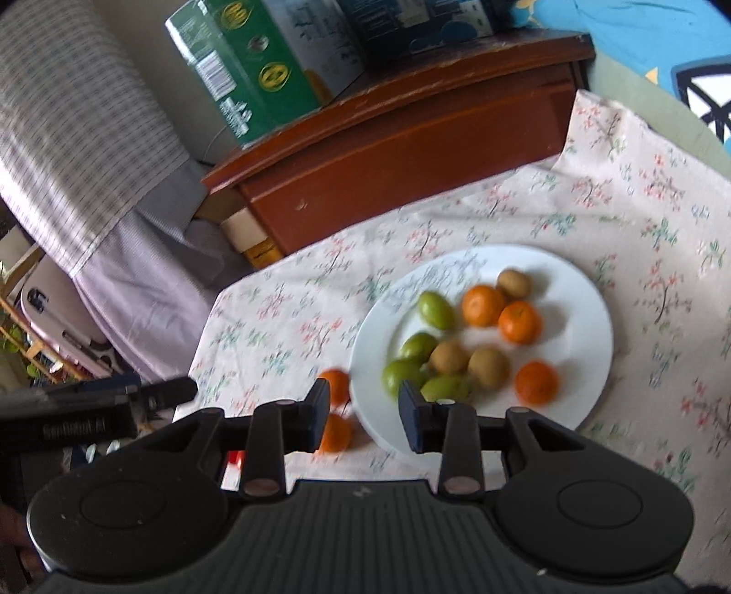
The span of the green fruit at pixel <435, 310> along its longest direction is 37mm.
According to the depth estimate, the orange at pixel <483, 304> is 238mm from the camera.
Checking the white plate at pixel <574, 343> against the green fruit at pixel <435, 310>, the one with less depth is the white plate.
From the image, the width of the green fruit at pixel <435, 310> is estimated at 23mm.
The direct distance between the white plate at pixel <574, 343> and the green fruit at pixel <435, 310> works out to 112mm.
